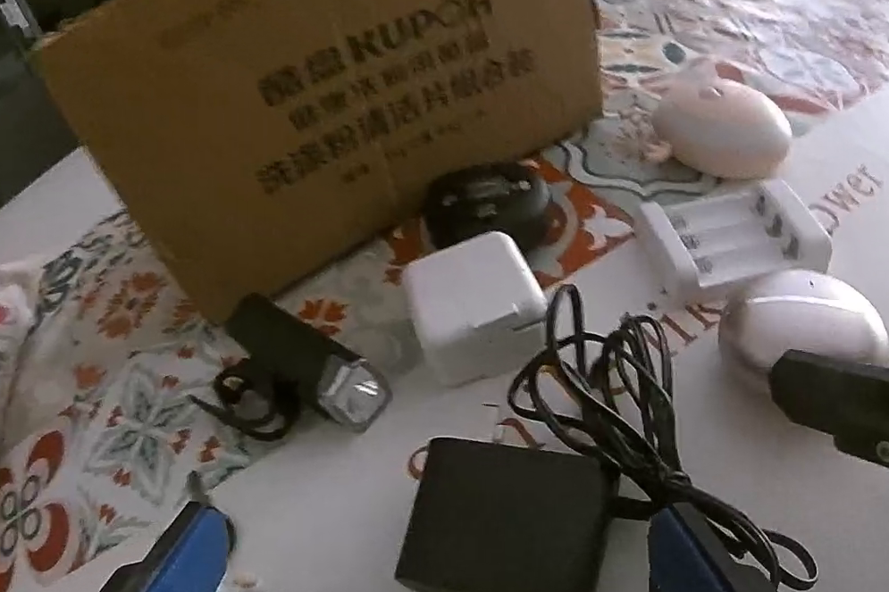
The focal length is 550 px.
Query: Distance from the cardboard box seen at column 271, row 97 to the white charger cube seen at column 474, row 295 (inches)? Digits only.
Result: 4.2
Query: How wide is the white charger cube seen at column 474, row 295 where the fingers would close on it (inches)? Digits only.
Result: 1.7
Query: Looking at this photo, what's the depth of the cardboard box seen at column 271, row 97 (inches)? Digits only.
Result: 7.2
